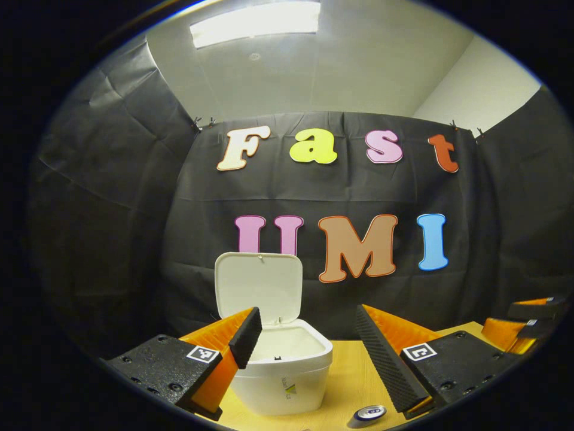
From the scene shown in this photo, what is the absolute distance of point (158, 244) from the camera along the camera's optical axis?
0.778 m

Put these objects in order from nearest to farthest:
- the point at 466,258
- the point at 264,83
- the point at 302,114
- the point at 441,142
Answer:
the point at 466,258 < the point at 441,142 < the point at 302,114 < the point at 264,83

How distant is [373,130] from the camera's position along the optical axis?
83.1cm

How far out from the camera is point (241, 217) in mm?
844

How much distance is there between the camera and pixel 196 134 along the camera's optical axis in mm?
1029

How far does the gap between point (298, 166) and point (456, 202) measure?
2.448 ft

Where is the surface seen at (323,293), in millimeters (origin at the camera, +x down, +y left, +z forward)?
(362, -144, 707)

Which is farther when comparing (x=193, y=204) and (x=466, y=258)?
(x=193, y=204)

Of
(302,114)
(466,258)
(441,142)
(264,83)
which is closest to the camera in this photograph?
(466,258)

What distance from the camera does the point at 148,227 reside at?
705 mm

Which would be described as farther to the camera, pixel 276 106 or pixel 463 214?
pixel 276 106

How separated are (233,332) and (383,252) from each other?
71.0 cm

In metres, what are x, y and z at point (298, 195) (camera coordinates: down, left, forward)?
(-0.098, -0.050, 0.814)

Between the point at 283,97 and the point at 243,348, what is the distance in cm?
236.3

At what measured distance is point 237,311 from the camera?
36.9 cm

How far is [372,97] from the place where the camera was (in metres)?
1.505

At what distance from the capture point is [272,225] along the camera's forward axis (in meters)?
0.807

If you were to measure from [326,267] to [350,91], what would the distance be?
1975 mm

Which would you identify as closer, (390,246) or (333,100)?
(390,246)

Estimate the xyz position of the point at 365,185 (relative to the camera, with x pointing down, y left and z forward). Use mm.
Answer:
(-152, -339, 768)

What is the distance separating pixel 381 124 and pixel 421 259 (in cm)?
80.7

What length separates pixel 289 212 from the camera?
801mm

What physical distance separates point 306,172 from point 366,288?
24.98 inches
